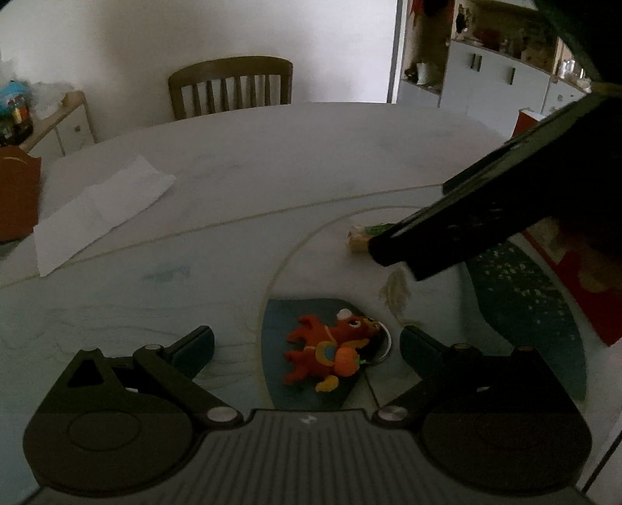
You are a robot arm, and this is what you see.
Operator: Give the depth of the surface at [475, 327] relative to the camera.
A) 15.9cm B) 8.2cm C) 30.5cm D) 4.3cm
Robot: A
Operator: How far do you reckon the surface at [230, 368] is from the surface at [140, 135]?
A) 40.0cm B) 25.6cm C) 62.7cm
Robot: A
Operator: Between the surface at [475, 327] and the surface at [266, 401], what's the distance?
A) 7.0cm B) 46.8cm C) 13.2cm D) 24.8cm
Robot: C
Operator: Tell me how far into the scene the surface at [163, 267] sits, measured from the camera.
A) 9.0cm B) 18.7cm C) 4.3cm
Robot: B
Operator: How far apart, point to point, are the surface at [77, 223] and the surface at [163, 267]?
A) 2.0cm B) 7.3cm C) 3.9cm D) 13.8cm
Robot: D
